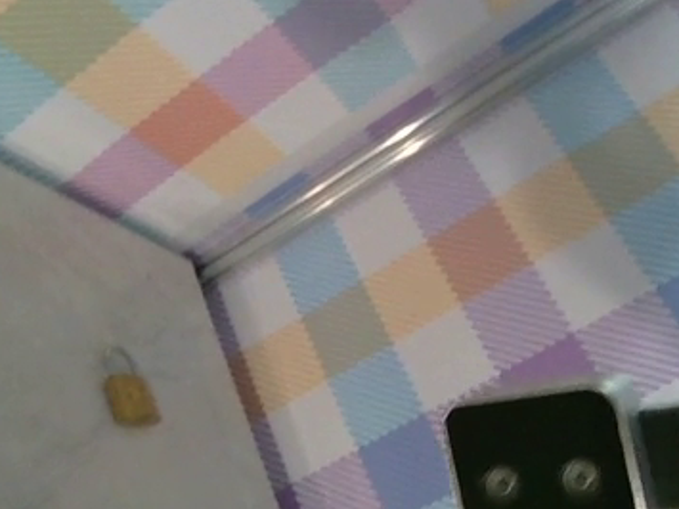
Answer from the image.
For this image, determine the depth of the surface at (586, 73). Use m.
Somewhere near 0.847 metres.
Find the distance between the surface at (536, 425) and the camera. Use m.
I'd say 0.167 metres.
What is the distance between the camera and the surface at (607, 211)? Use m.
0.790 metres or so.
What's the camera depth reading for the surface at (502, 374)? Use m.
0.783 metres, roughly.
